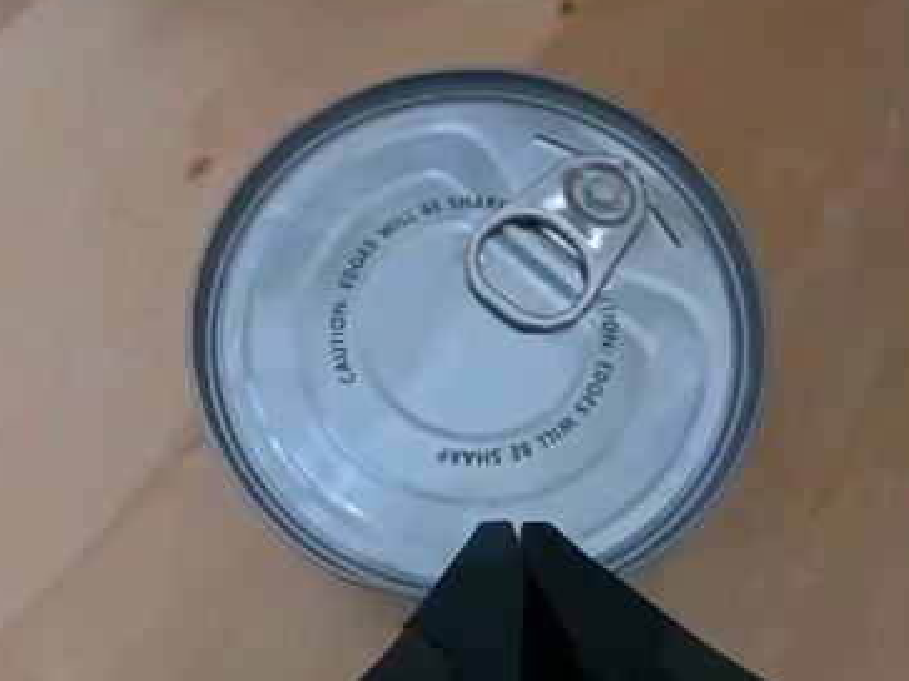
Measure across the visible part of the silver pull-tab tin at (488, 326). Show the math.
Physical span ~ 9.4 cm
Edge pixels: (188, 356), (761, 300)
Span in pixels = sqrt((761 - 188)**2 + (356 - 300)**2) = 576 px
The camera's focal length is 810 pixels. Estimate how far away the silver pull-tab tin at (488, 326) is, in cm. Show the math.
Depth = focal length * physical span / span in pixels = 810 * 9.4 / 576 = 13.2 cm
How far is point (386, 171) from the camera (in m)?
0.132
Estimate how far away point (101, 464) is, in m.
0.151
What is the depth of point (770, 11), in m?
0.176
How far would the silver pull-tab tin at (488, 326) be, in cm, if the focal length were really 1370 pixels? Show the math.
Depth = focal length * physical span / span in pixels = 1370 * 9.4 / 576 = 22.4 cm
